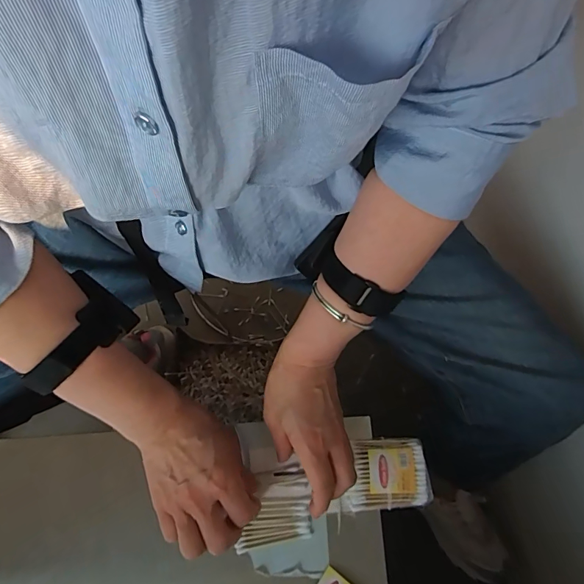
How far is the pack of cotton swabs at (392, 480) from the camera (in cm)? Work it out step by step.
Edge pixels: (342, 498), (432, 497)
Physical size ≈ 8.7 cm
Apparent size = √((432 − 342)² + (498 − 497)²) = 90 px
Focal length ≈ 420 px
Depth = focal length × physical size / apparent size = 420 × 8.7 / 90 = 40.6 cm
